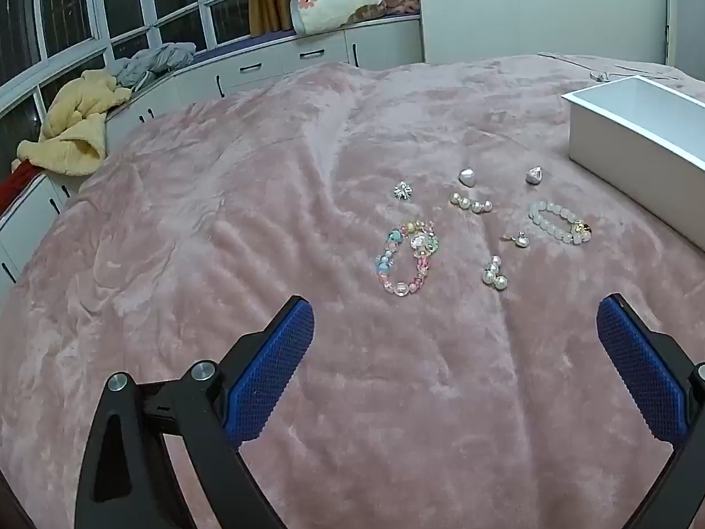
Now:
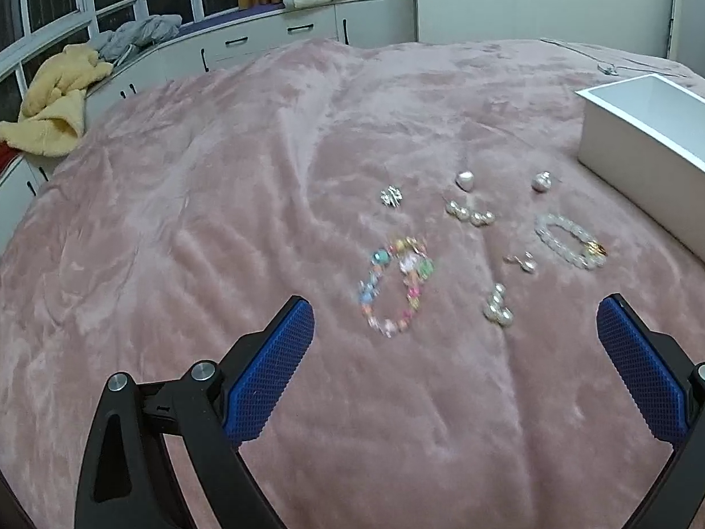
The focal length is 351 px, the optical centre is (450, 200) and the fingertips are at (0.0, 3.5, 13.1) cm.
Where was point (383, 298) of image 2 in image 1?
[397, 267]
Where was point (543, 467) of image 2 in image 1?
[536, 408]
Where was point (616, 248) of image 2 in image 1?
[601, 227]
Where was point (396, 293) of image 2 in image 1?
[407, 264]
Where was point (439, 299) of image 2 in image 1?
[444, 270]
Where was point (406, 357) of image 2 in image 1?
[415, 314]
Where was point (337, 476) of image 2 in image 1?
[354, 415]
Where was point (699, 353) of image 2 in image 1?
[683, 317]
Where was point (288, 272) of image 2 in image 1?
[316, 252]
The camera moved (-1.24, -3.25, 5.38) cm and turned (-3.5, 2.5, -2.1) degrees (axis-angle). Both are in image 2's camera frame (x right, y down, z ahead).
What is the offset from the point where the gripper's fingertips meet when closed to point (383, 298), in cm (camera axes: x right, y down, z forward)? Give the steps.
Same point in image 1: (397, 267)
Lens distortion: small
Corrected for the turn = (397, 267) rotated by (3.5, -2.5, 2.1) degrees = (380, 243)
Disparity in y = 243 - 298 = -55 px
Pixels from centre = 243 - 200 = 43 px
Depth = (focal length * move down - pixels from centre * move ahead) / disparity = (351 * (-3.25) - 43 * 5.38) / (-55) = (-1140.75 - 231.34) / (-55) = -1372.09 / (-55) = 24.9 cm
Right of the camera ~ -5.0 cm
Down from the camera ~ 7.2 cm
From the fingertips = (right, down, depth) - fingertips = (-5.0, 7.2, 24.9) - (0.0, 3.5, 13.1) = (-5.0, 3.7, 11.8) cm
Between the fingers? no
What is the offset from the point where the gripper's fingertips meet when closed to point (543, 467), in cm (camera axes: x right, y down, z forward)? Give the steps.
Same point in image 1: (536, 408)
Lens distortion: too large to triangulate
Depth by eye ~ 16.6 cm
Right of the camera ~ 5.8 cm
Down from the camera ~ 16.6 cm
From the fingertips = (right, down, depth) - fingertips = (5.8, 16.6, 16.6) - (0.0, 3.5, 13.1) = (5.8, 13.1, 3.5) cm
Between the fingers? no
